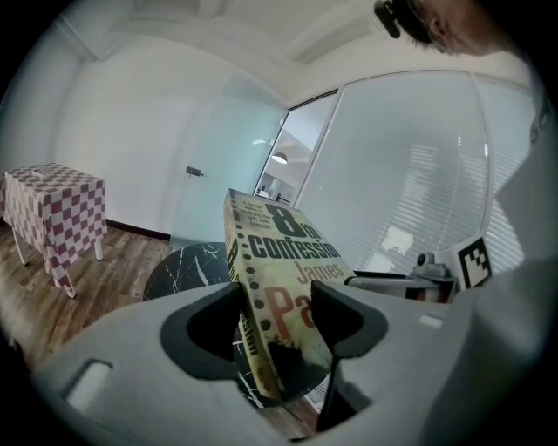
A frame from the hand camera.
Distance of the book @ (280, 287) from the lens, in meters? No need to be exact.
It's about 0.10 meters away.

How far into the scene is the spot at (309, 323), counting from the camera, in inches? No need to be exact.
The camera is 4 inches from the spot at (309, 323).

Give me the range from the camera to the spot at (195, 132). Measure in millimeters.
Depth: 1144 millimeters.

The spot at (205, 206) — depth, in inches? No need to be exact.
Around 60 inches.

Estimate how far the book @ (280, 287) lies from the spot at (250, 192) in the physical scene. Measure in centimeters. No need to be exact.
Just about 184 centimeters.

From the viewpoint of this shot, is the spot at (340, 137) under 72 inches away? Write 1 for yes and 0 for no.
1

